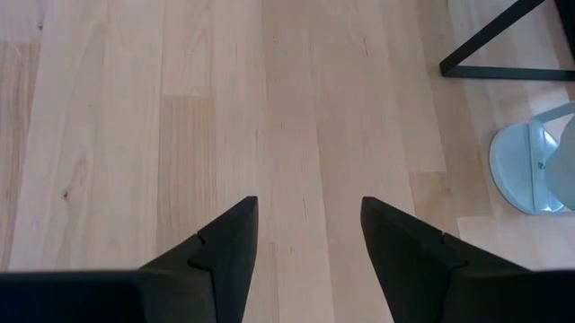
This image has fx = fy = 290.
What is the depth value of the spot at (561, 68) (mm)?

384

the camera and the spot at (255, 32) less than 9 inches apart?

No

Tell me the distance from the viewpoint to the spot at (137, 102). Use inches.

9.8

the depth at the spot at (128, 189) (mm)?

231

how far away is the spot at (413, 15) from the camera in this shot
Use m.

0.346

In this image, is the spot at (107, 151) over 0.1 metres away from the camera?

Yes

